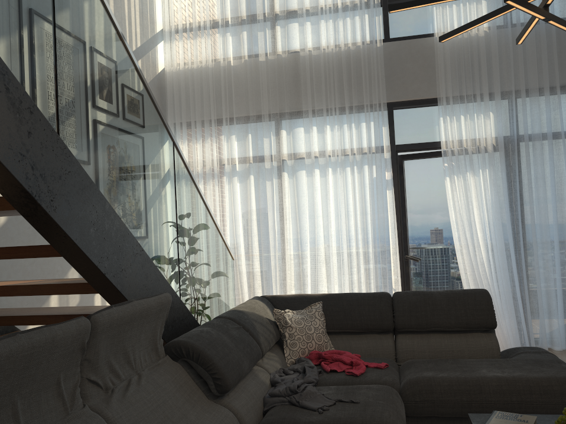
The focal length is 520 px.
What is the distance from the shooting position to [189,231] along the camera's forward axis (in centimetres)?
308

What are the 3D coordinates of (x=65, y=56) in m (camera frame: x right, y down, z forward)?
(-0.81, -0.58, 1.95)

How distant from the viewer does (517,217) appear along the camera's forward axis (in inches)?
192

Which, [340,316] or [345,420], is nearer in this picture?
[345,420]

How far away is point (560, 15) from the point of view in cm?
501

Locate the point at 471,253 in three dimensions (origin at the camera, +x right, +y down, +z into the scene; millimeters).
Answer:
(1748, 386, 4844)

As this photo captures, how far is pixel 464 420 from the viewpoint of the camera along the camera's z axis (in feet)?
8.81

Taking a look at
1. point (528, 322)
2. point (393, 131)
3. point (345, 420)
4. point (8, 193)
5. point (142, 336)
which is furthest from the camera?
point (393, 131)

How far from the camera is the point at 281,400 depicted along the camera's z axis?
250 centimetres

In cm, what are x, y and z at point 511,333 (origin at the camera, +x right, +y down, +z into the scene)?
(208, 111, 474)

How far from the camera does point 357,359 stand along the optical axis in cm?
307

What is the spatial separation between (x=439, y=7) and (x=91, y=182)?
4.23m

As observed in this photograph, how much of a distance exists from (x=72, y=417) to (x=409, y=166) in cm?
459

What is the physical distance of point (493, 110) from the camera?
5009mm

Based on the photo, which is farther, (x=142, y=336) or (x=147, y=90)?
(x=147, y=90)

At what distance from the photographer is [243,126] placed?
5.41 metres

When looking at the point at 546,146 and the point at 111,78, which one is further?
the point at 546,146

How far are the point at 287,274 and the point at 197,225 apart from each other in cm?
227

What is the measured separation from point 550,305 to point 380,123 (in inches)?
92.2

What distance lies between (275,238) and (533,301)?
2.54 m

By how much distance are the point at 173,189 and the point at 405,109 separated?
3285 millimetres

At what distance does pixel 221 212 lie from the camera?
5.42 meters

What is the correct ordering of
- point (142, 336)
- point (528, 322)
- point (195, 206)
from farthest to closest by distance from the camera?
point (528, 322) > point (195, 206) > point (142, 336)
